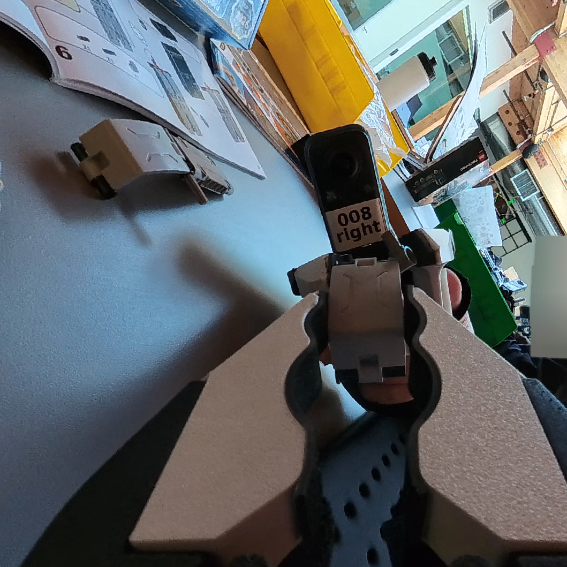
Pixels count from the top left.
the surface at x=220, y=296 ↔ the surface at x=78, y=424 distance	109mm
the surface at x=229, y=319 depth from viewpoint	237mm
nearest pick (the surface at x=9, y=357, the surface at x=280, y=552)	The surface at x=280, y=552
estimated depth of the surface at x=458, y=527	59mm
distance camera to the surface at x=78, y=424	143mm
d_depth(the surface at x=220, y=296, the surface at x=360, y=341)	107mm
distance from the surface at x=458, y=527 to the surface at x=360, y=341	78mm
